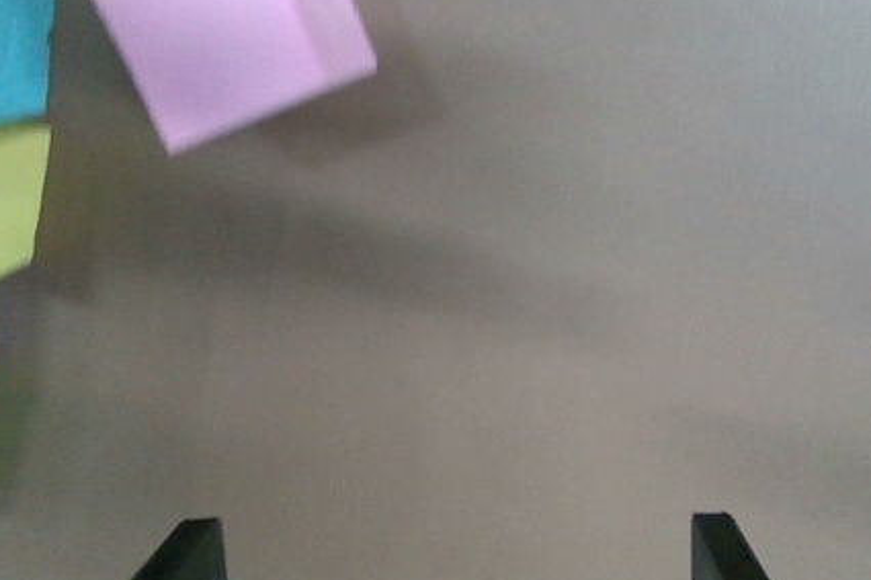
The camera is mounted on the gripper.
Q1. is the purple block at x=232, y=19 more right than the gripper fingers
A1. No

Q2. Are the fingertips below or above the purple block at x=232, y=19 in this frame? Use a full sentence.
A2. The fingertips appear below the purple block at x=232, y=19 in the frame.

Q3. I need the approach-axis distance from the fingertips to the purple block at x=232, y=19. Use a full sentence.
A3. The forward distance from the fingertips along the approach axis to the purple block at x=232, y=19 is 92 millimeters.

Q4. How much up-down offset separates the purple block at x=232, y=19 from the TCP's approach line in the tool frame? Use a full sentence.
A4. According to the wrist camera, the purple block at x=232, y=19 sits relative to the claw's center line at 116 millimeters up.

